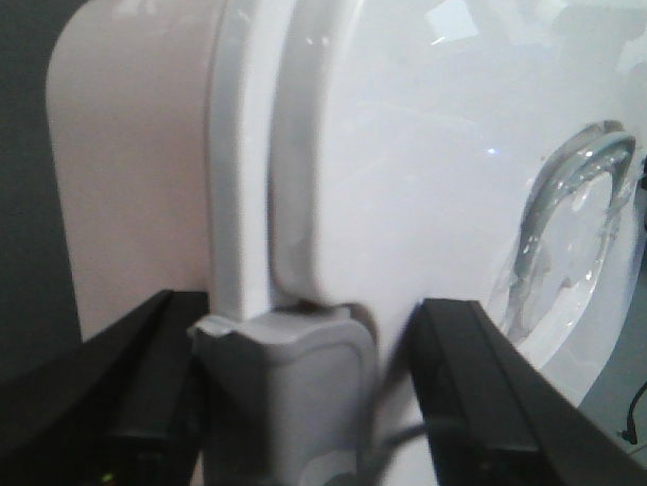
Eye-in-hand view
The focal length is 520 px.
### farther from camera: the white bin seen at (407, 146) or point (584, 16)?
My answer is point (584, 16).

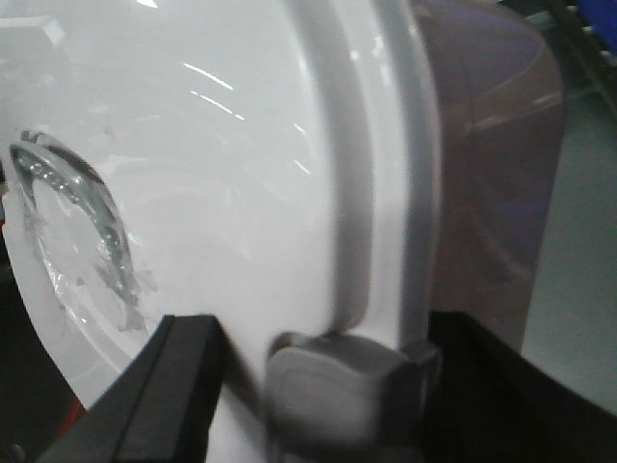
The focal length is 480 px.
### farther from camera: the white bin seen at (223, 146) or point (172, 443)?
My answer is the white bin seen at (223, 146).

